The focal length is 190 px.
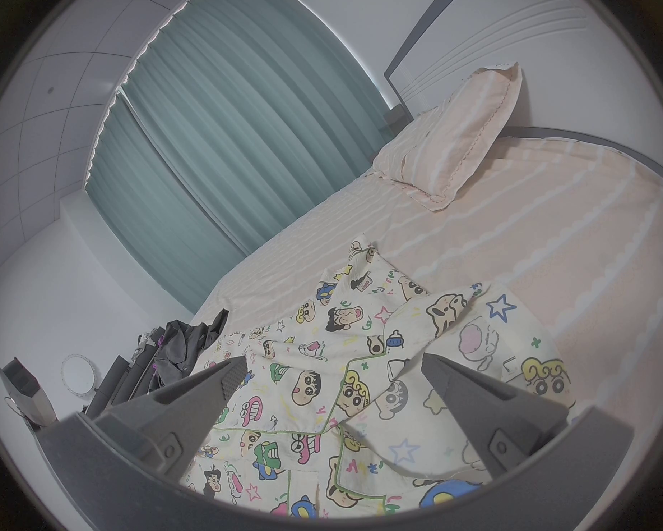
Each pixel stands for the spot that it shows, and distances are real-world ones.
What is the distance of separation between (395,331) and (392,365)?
0.034 metres

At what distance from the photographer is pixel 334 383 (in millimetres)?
188

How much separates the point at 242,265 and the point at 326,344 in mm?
1269

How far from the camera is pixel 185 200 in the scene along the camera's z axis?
1.461 meters

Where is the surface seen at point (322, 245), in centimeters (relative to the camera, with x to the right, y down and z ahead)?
(-2.8, -6.1, 56.4)

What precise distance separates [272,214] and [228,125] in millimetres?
843

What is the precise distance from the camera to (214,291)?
132.7 centimetres

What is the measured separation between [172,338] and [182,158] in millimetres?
1572

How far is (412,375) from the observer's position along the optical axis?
150 mm

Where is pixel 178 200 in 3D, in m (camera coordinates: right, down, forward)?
(-1.522, -0.645, 1.460)

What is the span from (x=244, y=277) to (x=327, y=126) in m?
1.224

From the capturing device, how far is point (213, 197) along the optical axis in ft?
4.777

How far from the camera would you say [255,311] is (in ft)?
1.660

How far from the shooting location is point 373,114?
117.8 cm

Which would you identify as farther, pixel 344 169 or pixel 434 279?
pixel 344 169

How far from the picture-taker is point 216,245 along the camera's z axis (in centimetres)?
174.2

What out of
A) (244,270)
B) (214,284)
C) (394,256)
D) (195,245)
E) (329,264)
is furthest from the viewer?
(214,284)

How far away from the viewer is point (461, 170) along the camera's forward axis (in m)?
0.317

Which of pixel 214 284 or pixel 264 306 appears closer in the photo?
pixel 264 306

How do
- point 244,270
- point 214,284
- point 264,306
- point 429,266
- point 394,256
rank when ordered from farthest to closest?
1. point 214,284
2. point 244,270
3. point 264,306
4. point 394,256
5. point 429,266

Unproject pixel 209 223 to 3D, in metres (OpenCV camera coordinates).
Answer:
(-1.206, -0.413, 1.607)

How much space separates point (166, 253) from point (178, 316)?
0.931 m

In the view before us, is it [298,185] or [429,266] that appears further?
[298,185]
